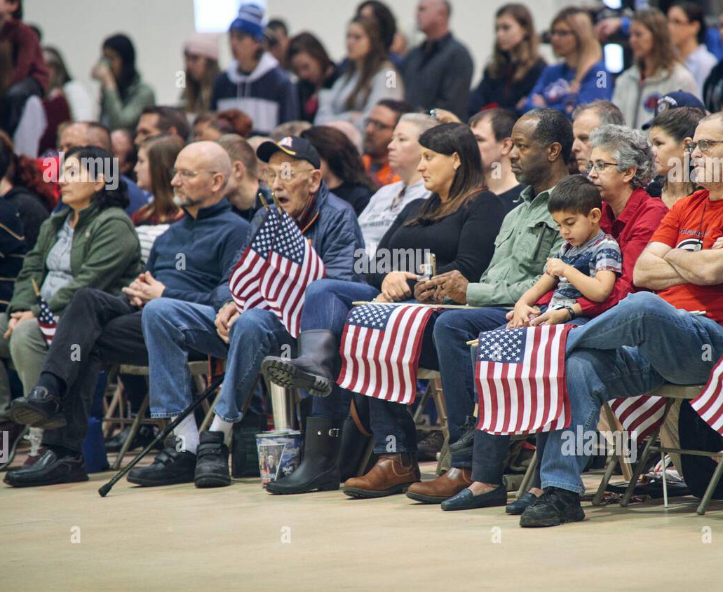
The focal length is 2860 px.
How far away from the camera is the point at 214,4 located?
96.8 ft

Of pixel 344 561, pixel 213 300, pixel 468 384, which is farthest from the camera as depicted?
pixel 213 300

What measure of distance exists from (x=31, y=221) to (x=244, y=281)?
3.25 metres

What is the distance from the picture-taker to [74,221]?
14.9 meters

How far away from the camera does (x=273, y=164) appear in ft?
44.8

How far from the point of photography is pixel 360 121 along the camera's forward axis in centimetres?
1874

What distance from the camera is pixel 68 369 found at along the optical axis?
43.9ft

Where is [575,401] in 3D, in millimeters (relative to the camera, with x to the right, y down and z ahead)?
(780, 386, 10422)

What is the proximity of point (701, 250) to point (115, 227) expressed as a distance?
474 centimetres

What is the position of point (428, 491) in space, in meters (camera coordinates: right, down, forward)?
(0.27, 0.79, 11.54)

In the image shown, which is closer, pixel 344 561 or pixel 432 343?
pixel 344 561

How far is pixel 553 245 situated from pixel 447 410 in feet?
2.65

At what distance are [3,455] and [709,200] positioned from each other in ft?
17.3

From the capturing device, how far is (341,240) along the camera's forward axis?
13424 millimetres

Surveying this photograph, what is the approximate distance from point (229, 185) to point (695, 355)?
516 cm

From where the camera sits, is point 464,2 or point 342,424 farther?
point 464,2

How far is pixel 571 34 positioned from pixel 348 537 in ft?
25.1

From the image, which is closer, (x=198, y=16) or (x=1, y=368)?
(x=1, y=368)

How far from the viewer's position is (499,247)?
12143 millimetres

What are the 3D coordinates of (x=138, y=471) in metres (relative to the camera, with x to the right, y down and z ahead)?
(-1.02, 0.81, 13.14)

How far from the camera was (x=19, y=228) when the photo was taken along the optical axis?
1566cm

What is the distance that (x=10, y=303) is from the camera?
15200 mm

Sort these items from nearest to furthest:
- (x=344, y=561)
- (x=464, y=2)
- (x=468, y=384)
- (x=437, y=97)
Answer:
(x=344, y=561)
(x=468, y=384)
(x=437, y=97)
(x=464, y=2)
